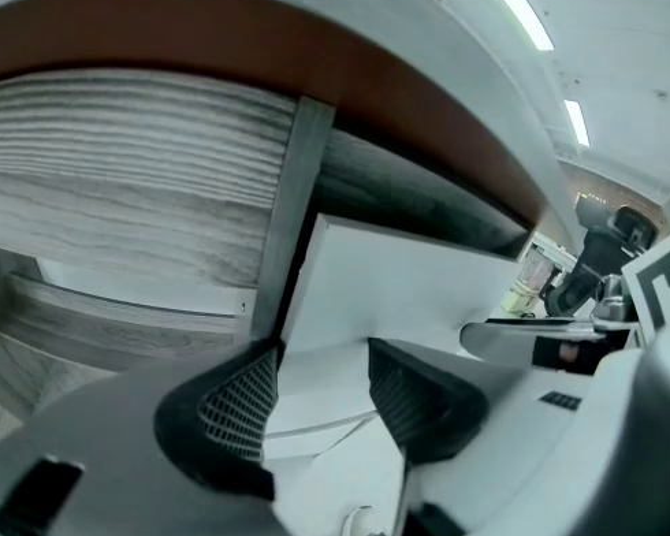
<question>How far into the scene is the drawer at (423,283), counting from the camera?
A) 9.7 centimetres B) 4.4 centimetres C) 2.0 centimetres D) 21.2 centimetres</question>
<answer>A</answer>
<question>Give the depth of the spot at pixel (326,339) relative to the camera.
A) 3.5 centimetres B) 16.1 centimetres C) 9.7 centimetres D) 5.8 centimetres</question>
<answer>C</answer>
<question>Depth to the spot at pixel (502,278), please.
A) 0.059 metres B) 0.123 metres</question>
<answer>B</answer>
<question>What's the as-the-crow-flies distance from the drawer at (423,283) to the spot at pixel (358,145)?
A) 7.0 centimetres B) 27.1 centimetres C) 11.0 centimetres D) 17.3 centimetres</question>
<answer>A</answer>
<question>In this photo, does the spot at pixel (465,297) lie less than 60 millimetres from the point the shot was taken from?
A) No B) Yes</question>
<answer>A</answer>
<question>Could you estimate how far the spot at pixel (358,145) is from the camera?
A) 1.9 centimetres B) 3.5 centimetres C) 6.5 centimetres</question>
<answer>C</answer>
